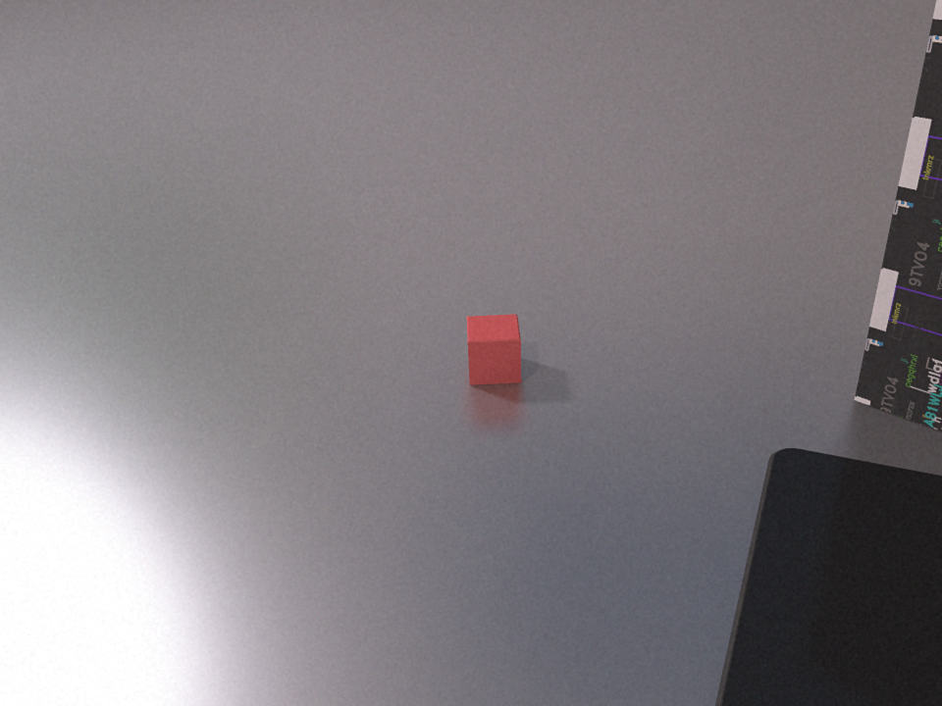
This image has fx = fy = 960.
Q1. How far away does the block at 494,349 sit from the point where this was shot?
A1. 44.3 centimeters.

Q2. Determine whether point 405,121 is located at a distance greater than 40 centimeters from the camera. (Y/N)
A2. Y.

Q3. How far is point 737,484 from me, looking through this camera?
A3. 38.4 centimeters.

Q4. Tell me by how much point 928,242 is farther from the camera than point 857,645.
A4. 7.7 centimeters.

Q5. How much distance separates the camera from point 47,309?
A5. 53.6 centimeters.

